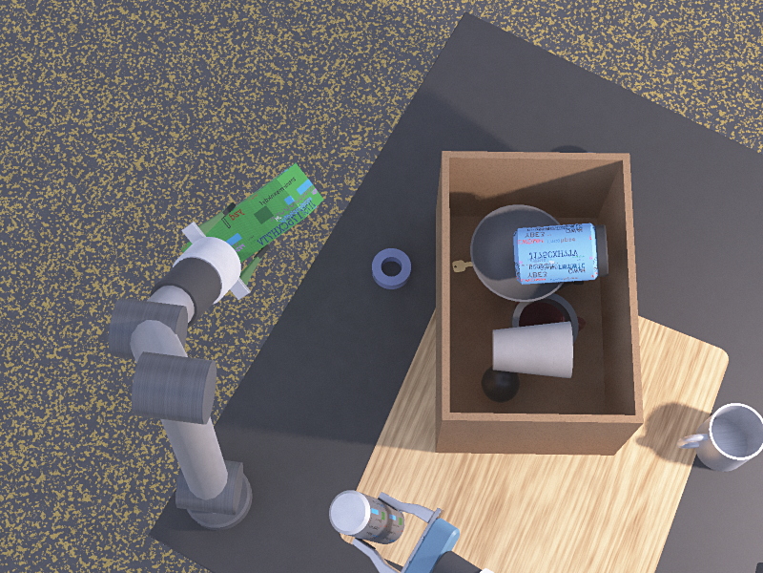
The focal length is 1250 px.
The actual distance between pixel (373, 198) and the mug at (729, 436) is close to sixty-four centimetres.
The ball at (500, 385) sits one hundred seventy-nine centimetres from the camera.
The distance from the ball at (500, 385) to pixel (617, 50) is one hundred forty-three centimetres.
